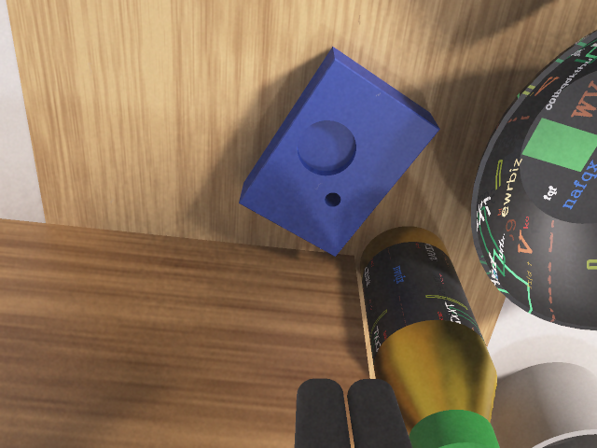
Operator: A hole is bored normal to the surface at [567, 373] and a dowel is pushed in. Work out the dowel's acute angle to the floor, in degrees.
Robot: 9
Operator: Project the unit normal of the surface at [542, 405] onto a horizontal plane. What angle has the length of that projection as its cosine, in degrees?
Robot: 2
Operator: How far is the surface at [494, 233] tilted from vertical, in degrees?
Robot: 36
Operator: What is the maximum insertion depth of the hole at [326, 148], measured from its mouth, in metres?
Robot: 0.005
